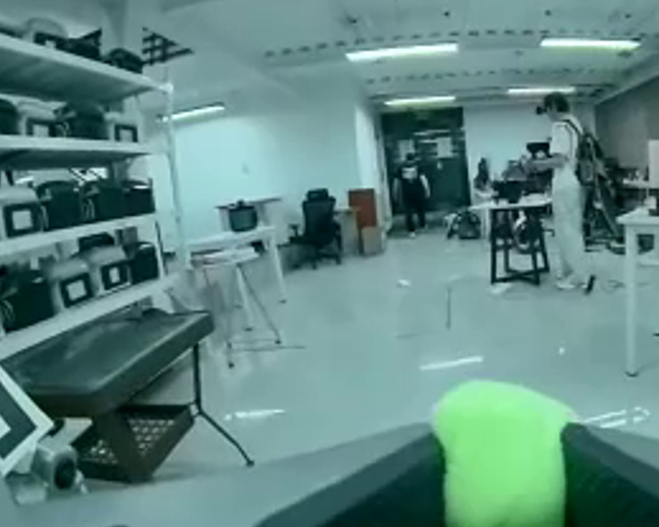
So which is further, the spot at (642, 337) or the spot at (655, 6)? the spot at (655, 6)
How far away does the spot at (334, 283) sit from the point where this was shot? 14.9 feet
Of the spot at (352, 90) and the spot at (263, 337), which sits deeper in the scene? the spot at (352, 90)
